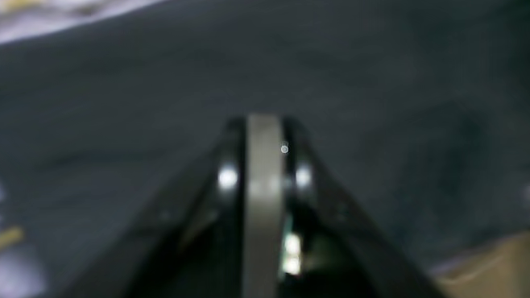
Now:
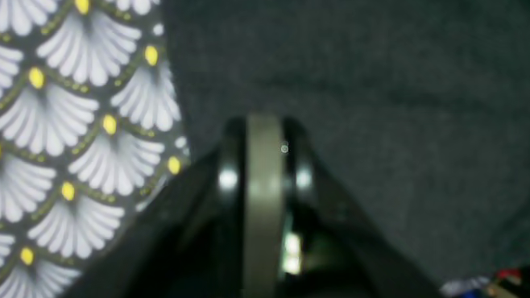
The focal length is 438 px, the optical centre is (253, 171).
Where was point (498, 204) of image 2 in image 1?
hidden
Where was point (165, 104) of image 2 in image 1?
out of view
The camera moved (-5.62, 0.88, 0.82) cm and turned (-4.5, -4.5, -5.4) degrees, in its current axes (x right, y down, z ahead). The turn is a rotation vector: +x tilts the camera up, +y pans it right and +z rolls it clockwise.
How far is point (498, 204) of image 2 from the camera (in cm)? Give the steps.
Same point in image 1: hidden, so can't triangulate
Estimated depth ~ 17.8 cm
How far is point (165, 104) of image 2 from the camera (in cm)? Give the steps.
Same point in image 1: out of view, so can't triangulate
Estimated depth ~ 15.6 cm
